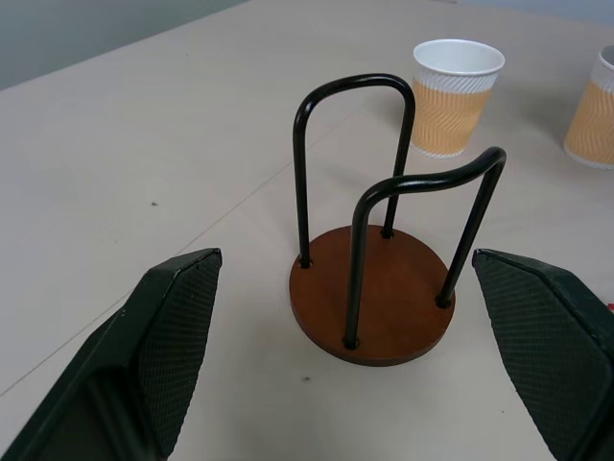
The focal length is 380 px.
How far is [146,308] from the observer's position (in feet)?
0.220

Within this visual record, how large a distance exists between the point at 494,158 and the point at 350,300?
0.090m

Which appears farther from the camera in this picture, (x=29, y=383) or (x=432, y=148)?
(x=432, y=148)

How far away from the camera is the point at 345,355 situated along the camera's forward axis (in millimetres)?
217

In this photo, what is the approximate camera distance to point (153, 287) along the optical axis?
0.072 metres

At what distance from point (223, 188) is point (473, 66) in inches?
9.70

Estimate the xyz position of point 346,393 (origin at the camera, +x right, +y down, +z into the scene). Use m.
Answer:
(0.022, 0.089, 0.210)

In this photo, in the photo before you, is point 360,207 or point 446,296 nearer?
point 360,207

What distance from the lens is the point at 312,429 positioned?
19.6cm

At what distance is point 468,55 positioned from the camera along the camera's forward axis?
0.332 m

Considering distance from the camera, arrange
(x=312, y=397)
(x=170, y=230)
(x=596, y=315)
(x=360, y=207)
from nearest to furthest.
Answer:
(x=596, y=315)
(x=360, y=207)
(x=312, y=397)
(x=170, y=230)

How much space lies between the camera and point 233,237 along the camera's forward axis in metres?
0.295

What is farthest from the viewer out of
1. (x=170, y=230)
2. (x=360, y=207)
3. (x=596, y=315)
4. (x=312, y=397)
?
(x=170, y=230)

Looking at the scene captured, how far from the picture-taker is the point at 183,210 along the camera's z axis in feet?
1.045

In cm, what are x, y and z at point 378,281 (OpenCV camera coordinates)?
(4.7, 3.2, 25.0)

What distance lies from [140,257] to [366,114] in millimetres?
271

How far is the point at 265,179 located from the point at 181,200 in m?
0.075

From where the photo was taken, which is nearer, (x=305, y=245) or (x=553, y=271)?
(x=553, y=271)

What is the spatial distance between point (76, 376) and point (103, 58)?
643 millimetres

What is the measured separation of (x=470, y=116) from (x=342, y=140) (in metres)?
0.119

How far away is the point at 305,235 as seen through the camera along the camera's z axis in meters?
0.242

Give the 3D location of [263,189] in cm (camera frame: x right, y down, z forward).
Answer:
(-3.8, -3.8, 33.3)

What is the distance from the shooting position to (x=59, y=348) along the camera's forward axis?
237 mm
